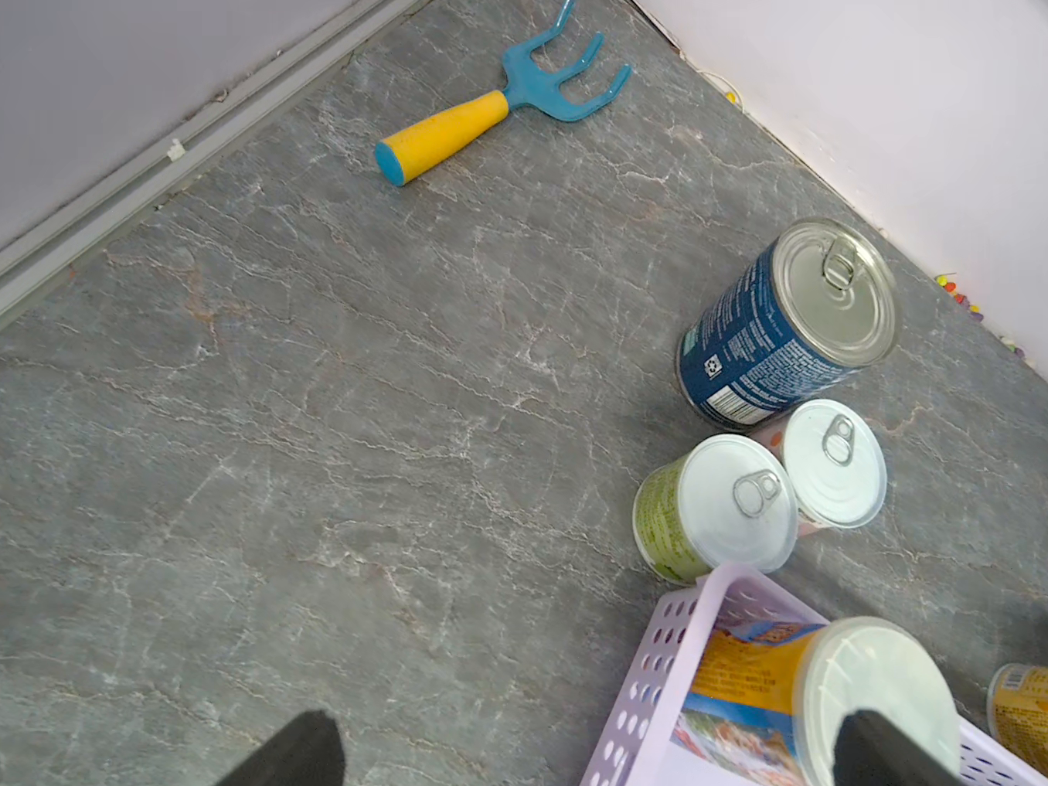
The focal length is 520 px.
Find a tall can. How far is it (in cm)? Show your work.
Position in the image: (801, 322)
Edges: (737, 280), (838, 381)
Size in the image = √((838 - 737)² + (381 - 280)²) = 143 px
Actual size ≈ 7.7 cm
Depth = focal length × actual size / size in the image = 520 × 7.7 / 143 = 28.0 cm
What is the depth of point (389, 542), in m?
0.282
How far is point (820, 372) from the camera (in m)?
0.284
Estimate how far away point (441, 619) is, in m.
0.280
